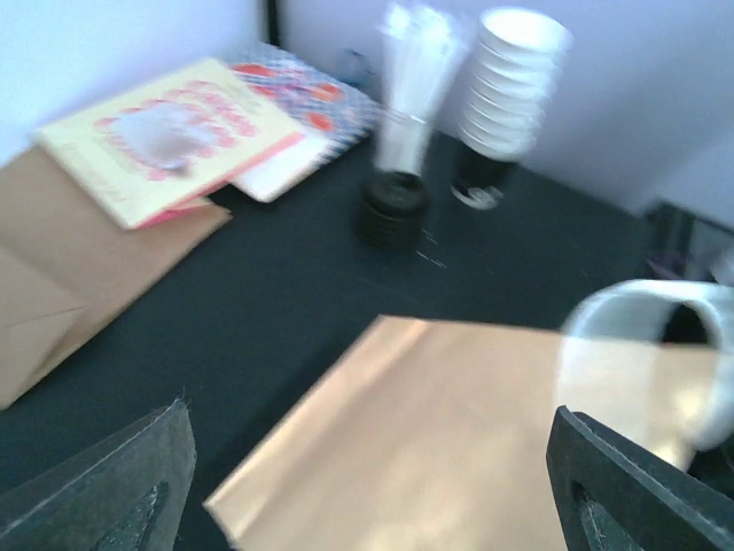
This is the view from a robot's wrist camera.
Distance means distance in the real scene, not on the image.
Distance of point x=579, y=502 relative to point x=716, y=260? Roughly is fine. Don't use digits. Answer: sixty-nine centimetres
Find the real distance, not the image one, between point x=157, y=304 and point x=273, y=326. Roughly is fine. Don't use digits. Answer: thirteen centimetres
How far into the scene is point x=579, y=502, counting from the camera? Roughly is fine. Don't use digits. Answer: eight centimetres
